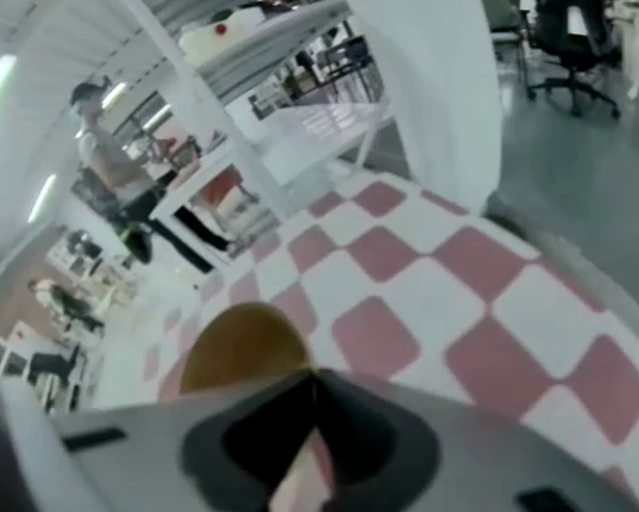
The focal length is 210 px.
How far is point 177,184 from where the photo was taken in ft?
3.203

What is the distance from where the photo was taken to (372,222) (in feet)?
0.975

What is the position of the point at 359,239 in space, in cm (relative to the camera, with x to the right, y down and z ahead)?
(5.5, -2.4, 28.8)

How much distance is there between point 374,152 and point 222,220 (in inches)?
57.29

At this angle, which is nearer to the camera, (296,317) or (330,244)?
(296,317)

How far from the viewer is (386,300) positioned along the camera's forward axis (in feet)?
0.702

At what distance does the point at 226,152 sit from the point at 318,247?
917 mm

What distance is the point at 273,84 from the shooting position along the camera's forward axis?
3.800 m

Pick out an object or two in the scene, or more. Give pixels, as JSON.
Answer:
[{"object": "bowl", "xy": [243, 344]}]

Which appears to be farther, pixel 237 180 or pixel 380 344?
pixel 237 180

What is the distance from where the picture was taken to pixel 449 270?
0.200m

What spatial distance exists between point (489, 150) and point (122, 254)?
16.572 feet

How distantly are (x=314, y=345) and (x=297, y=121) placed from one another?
1365 millimetres

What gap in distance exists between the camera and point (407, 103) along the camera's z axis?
1.600ft

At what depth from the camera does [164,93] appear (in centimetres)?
305.3

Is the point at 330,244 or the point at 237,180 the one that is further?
the point at 237,180

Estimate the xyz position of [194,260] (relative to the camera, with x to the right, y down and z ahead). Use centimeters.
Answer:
(-96.4, 2.5, 146.7)

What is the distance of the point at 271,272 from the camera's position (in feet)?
1.089
